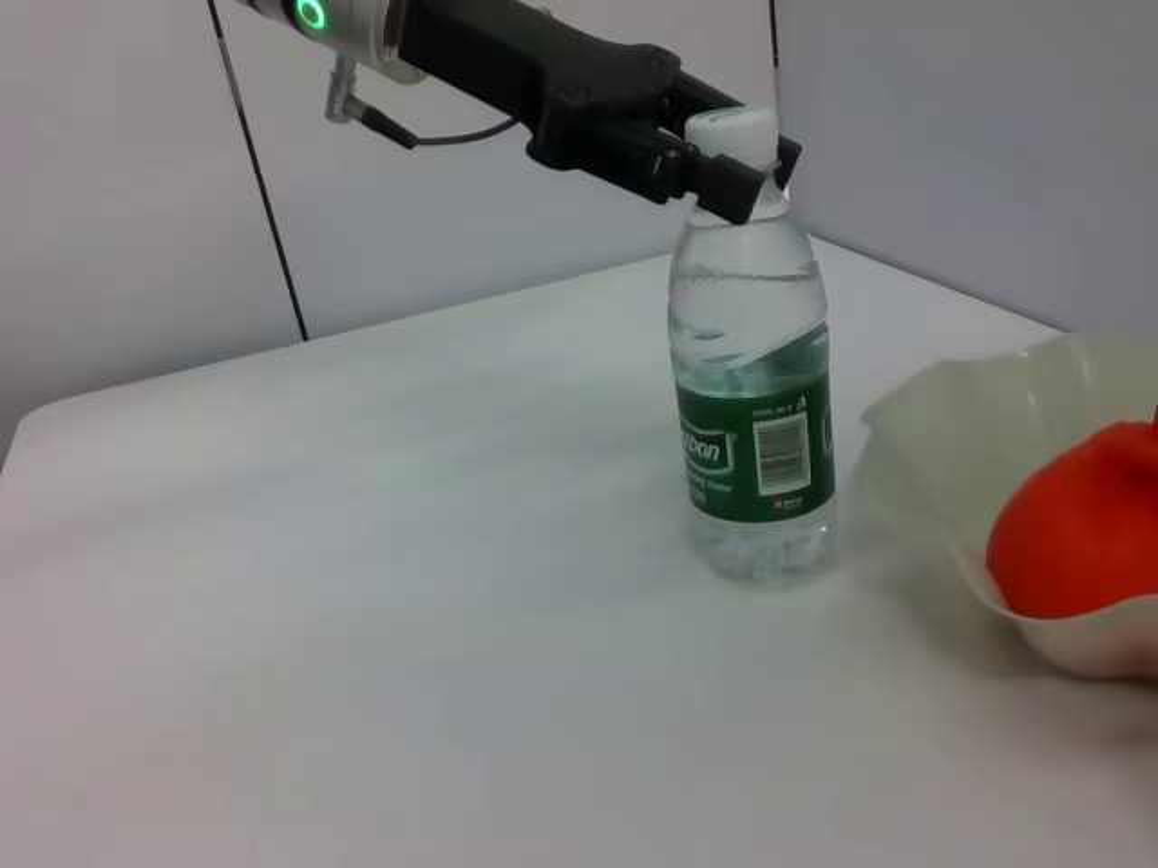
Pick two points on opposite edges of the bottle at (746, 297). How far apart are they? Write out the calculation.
Real size ≈ 18.0 cm
Edge pixels: (737, 107), (761, 578)
Size in the image = √((761 − 737)² + (578 − 107)²) = 472 px
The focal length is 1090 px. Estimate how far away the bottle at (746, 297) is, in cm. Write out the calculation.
Depth = focal length × real size / size in the image = 1090 × 18.0 / 472 = 41.6 cm
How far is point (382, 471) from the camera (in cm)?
59.5
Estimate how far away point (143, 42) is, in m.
0.72
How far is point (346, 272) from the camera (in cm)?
82.3
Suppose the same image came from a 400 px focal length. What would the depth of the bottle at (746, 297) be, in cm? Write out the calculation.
Depth = focal length × real size / size in the image = 400 × 18.0 / 472 = 15.3 cm
